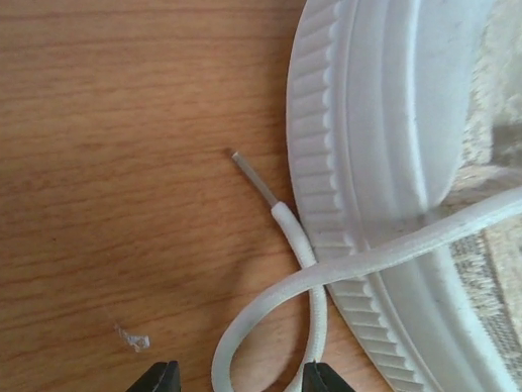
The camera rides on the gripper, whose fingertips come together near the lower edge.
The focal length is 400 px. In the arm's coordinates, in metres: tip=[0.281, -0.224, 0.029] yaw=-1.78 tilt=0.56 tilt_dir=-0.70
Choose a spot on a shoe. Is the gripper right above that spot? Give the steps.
Shoe: pixel (426, 128)
Going straight down, the gripper lands at: (227, 371)
Error right in the image ≈ 0.030 m
Error up in the image ≈ 0.056 m
Image right, in the arm's axes = (cos(yaw), sin(yaw)) = (cos(-1.78), sin(-1.78)) = (-0.208, -0.978)
Image up, in the arm's axes = (-sin(yaw), cos(yaw)) = (0.978, -0.208)
Move = error right * image right + error up * image up = 0.030 * (-0.208, -0.978) + 0.056 * (0.978, -0.208) = (0.049, -0.041) m
Target = tip + move = (0.281, -0.224) + (0.049, -0.041) = (0.330, -0.265) m
Distance to move = sqrt(0.049^2 + (-0.041)^2) = 0.064 m
Lined up (within 0.02 m)? 0.064 >= 0.02, so no
